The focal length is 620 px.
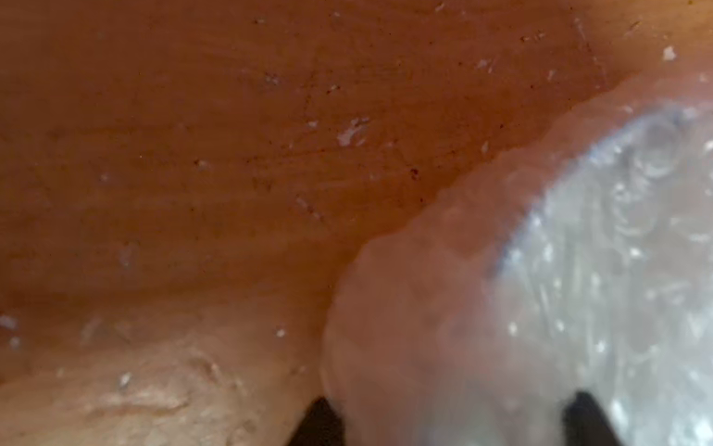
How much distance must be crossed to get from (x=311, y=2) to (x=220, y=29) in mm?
21

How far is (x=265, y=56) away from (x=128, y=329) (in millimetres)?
59

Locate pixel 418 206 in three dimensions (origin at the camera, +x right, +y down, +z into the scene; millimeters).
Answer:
(16, -5, 156)

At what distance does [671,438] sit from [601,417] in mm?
32

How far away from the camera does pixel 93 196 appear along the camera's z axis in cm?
13.2

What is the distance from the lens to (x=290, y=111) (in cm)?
14.1

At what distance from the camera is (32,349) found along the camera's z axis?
135 millimetres

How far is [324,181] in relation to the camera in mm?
147

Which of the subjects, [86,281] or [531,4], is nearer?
[86,281]

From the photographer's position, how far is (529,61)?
159 millimetres

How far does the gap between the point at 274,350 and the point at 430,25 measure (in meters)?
0.079

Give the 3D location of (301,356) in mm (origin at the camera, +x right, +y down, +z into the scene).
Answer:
(-11, 26, 153)

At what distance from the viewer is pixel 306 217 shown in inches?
5.80

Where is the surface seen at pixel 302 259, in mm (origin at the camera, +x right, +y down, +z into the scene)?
(-11, 6, 149)

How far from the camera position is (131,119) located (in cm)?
13.1

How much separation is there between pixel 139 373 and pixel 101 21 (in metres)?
0.067

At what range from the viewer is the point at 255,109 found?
0.456ft

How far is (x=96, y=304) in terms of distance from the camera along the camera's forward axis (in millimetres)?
137

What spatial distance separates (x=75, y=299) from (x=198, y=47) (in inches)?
2.03
